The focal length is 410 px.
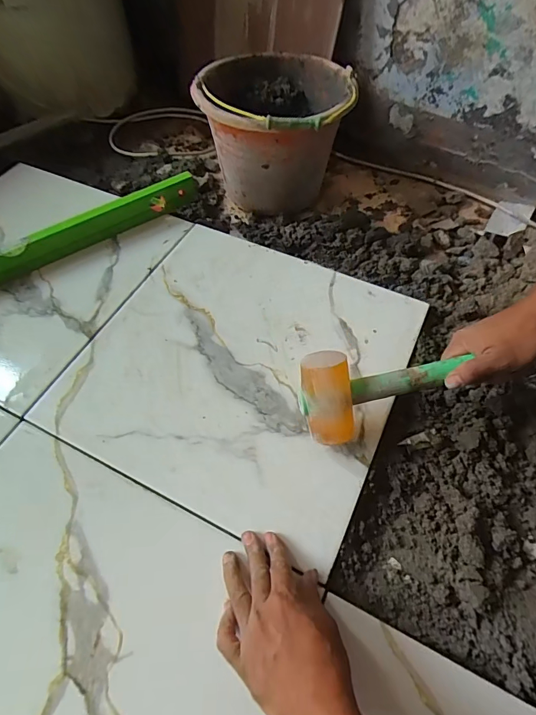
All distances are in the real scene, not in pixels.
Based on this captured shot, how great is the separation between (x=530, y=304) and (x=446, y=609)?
31.5 cm

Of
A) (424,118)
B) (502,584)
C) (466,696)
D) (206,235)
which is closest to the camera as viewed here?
(466,696)

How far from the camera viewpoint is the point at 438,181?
82.4 centimetres

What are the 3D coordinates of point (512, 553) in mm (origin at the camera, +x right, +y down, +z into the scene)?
(256, 205, 426)

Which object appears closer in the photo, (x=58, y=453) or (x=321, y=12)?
(x=58, y=453)

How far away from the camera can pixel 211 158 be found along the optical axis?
87.9 cm

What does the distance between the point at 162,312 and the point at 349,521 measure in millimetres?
367

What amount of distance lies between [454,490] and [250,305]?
1.148ft

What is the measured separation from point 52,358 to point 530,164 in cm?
84.9

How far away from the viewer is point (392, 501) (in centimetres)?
46.5

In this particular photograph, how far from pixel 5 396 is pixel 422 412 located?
1.747 ft

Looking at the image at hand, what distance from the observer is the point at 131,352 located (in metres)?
0.541

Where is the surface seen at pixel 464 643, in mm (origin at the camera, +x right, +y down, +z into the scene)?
(188, 272, 388)

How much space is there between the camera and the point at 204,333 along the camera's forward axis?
56.2 cm

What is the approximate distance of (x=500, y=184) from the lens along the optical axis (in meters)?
0.769

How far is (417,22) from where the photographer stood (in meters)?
0.668

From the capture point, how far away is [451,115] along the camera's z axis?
0.739 m

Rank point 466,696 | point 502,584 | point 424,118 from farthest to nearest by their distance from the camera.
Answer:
point 424,118, point 502,584, point 466,696

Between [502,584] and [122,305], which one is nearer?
[502,584]

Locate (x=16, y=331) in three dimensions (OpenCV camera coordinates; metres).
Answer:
(-0.356, -0.036, 0.571)

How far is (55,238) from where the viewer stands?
0.617m

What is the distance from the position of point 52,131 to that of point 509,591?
3.777ft

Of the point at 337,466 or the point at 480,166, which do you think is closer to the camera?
the point at 337,466
